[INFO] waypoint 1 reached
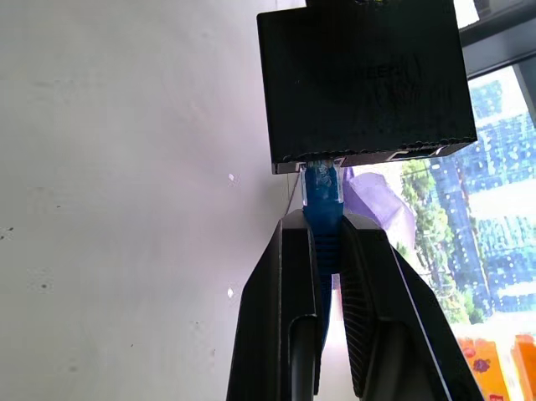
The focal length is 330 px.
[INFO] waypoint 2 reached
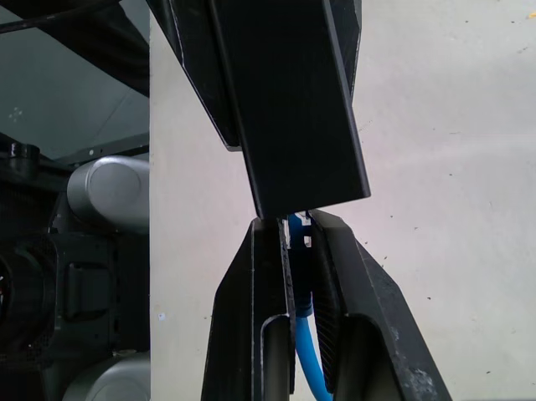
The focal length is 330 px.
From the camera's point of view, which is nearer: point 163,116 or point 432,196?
Point 432,196.
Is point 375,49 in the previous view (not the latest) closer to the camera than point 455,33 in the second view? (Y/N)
Y.
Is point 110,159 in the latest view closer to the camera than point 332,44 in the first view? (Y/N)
N.
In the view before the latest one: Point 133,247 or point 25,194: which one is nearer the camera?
Point 25,194.
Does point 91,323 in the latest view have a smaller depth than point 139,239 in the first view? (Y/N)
N.
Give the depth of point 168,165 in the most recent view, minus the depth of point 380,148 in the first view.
13.5 cm.
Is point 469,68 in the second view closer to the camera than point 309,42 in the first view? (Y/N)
N.
